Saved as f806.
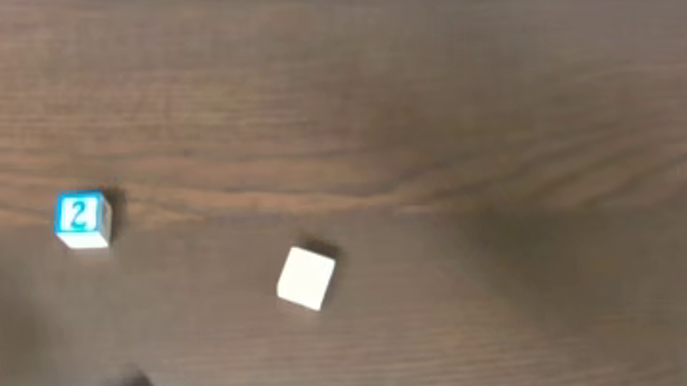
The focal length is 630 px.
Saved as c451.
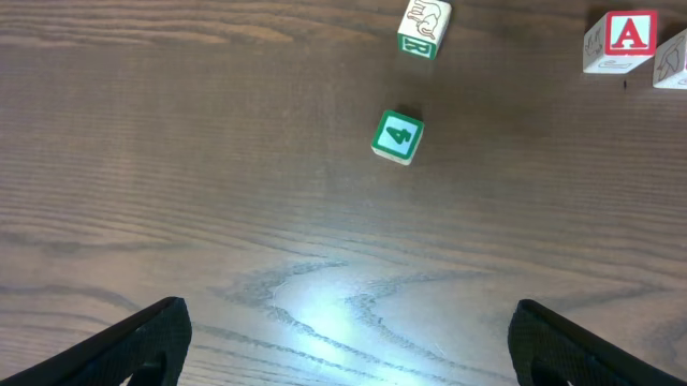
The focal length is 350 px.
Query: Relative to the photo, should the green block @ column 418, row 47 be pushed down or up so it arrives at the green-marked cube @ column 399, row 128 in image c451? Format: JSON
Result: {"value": "down"}
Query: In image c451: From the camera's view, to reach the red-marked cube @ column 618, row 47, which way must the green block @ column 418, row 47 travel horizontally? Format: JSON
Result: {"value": "right"}
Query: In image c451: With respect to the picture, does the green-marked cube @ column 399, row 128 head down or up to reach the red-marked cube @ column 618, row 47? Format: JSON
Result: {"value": "up"}
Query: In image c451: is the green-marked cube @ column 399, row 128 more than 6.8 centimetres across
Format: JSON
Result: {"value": false}
